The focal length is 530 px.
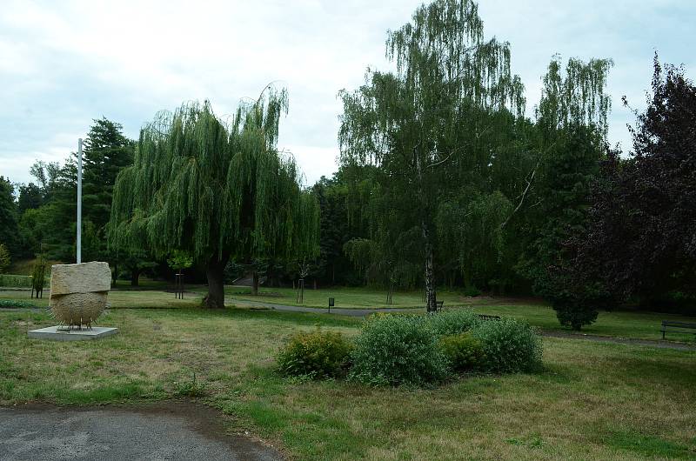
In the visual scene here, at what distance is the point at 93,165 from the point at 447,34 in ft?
103

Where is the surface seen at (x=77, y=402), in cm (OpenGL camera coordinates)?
(-341, -217, -674)

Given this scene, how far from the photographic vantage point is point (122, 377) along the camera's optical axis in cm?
797

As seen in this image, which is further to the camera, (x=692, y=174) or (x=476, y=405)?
(x=692, y=174)

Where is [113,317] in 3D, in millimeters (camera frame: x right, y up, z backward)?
(-6789, -2506, -15477)

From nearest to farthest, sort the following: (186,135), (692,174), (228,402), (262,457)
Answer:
1. (262,457)
2. (228,402)
3. (692,174)
4. (186,135)

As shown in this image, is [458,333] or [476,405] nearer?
[476,405]

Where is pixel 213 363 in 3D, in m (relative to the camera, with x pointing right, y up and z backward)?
(-2.32, -2.29, -9.24)

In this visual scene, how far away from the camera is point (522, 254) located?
30.2 metres

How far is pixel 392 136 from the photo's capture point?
19875 mm

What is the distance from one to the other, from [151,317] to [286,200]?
20.7 feet

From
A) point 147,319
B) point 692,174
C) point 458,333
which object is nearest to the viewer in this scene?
point 692,174

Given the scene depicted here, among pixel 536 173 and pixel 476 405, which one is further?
pixel 536 173

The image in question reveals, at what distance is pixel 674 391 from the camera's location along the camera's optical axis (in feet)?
27.5

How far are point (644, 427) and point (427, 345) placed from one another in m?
2.98

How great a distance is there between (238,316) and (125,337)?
6814 mm

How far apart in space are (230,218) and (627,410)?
47.0ft

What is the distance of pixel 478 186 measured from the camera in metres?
19.9

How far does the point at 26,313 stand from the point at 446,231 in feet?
42.1

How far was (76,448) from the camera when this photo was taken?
502 cm

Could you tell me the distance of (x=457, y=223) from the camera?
59.6 feet

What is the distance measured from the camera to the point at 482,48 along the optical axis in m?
20.9

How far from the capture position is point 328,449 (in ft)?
16.4
